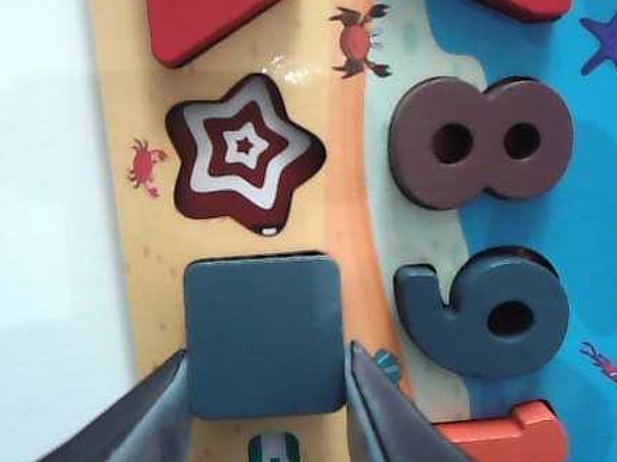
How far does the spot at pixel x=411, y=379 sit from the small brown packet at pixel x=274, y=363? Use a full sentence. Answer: I don't see a small brown packet.
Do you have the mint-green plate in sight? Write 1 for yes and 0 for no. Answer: 0
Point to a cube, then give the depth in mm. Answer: x=264, y=334, 114 mm
